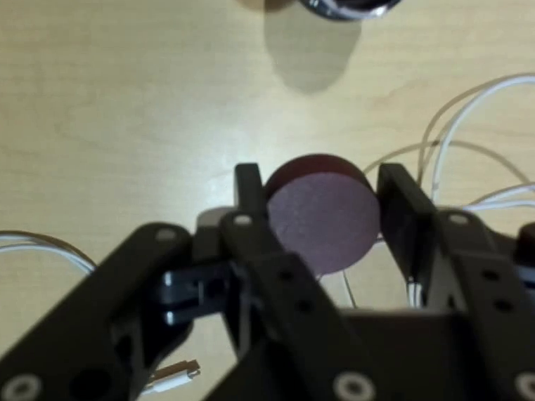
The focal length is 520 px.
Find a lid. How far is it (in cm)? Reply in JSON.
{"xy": [323, 224], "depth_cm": 16.4}
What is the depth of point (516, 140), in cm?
29.2
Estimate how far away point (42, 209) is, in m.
0.298
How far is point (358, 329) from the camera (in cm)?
9.1
